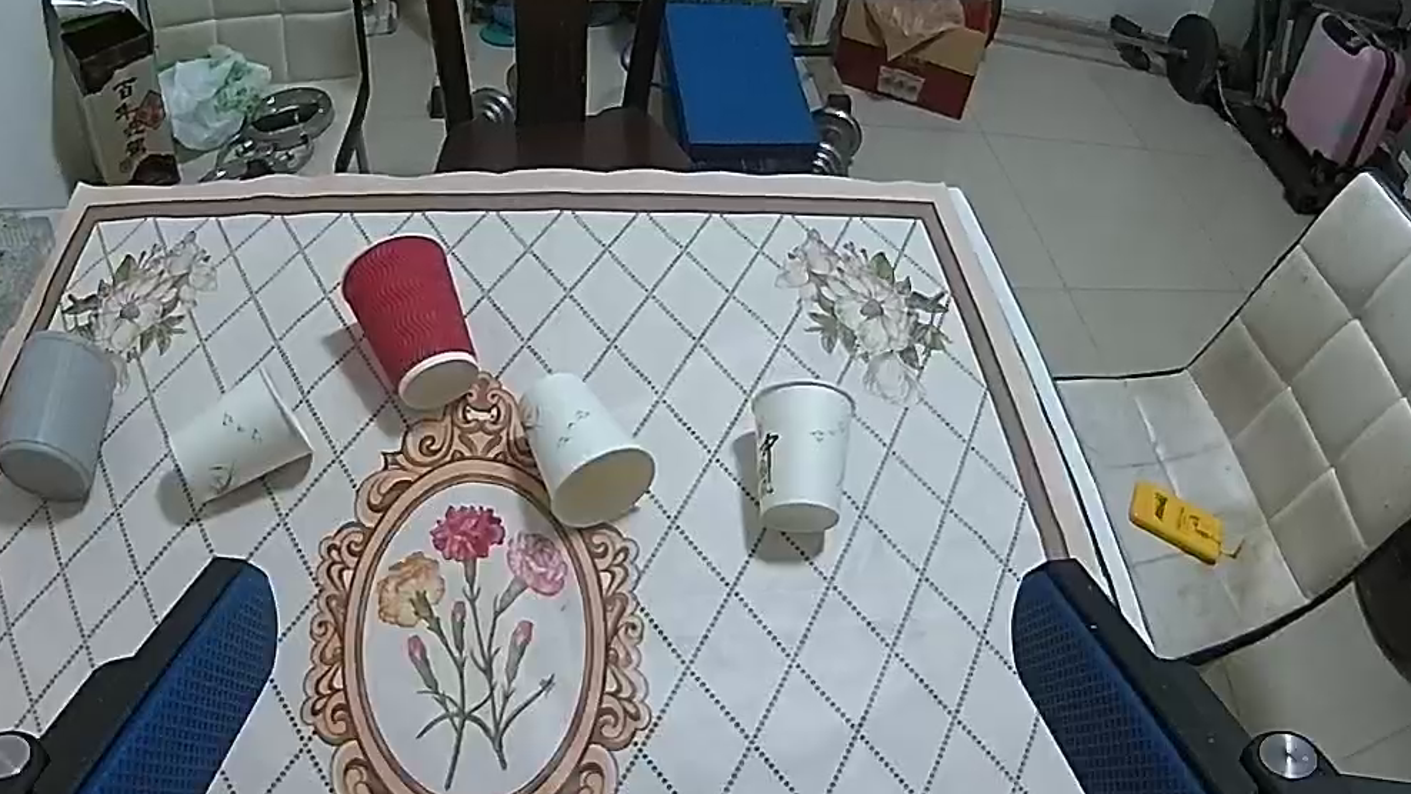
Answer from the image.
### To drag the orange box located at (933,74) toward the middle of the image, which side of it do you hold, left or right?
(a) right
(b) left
b

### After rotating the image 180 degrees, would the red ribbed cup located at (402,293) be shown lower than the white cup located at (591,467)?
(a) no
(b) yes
b

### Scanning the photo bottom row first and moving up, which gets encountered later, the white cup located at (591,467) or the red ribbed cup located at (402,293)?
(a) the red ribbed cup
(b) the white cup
a

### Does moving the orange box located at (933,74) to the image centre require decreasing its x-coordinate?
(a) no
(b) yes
b

